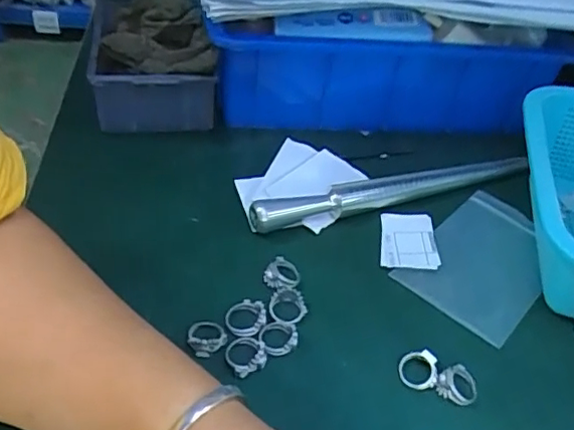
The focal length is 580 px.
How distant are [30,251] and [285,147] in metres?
0.214

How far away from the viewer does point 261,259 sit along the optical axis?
14.93 inches

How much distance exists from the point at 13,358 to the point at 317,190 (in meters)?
0.228

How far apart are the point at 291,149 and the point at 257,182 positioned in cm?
4.5

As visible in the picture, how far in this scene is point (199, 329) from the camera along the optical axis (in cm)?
33.6

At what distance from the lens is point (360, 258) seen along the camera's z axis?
0.394 meters

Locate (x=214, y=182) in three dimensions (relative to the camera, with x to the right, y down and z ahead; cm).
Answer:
(-5.4, -2.4, 43.1)

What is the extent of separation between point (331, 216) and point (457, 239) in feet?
0.298

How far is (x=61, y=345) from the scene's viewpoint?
0.839 feet

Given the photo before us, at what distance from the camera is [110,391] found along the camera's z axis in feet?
0.795

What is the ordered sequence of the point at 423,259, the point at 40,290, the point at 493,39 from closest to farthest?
1. the point at 40,290
2. the point at 423,259
3. the point at 493,39

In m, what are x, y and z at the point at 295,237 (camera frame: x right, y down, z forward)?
(0.006, 0.016, 0.405)

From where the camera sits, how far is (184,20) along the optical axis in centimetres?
49.9

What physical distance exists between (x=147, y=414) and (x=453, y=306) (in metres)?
0.209

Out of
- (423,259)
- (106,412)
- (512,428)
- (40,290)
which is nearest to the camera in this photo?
(106,412)

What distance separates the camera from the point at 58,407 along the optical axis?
0.824ft

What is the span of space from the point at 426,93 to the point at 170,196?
8.76 inches

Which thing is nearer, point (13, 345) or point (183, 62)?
point (13, 345)

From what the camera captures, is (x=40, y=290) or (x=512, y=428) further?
(x=512, y=428)

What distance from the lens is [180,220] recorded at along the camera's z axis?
41.3cm

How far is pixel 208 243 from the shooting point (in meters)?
0.393

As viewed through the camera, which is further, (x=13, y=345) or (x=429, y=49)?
(x=429, y=49)

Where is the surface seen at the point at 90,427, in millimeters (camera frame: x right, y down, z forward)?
(-84, 91, 248)
